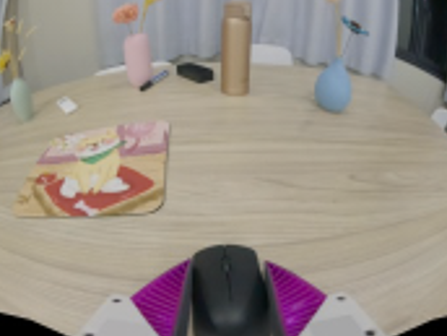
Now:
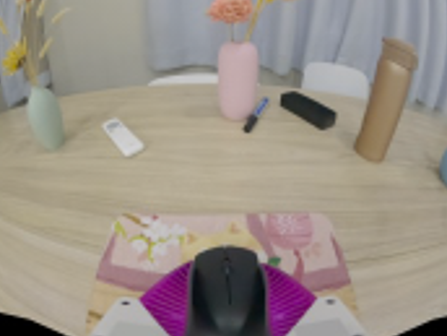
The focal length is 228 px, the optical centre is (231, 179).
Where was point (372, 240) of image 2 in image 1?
[201, 133]
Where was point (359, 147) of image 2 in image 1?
[224, 88]
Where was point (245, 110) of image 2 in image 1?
[143, 78]
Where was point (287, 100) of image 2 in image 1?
[181, 69]
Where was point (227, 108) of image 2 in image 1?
[131, 78]
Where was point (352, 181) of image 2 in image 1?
[204, 106]
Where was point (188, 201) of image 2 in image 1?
[91, 126]
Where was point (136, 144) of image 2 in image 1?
[73, 107]
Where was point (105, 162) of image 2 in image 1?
[54, 119]
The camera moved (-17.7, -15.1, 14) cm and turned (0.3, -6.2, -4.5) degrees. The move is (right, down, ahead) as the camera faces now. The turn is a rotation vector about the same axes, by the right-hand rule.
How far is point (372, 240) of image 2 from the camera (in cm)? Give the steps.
In image 1: (201, 133)
Lens distortion: too large to triangulate
Estimated depth ~ 23.1 cm
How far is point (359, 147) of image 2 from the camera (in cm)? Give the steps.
In image 1: (224, 88)
Lens distortion: too large to triangulate
Estimated depth ~ 35.0 cm
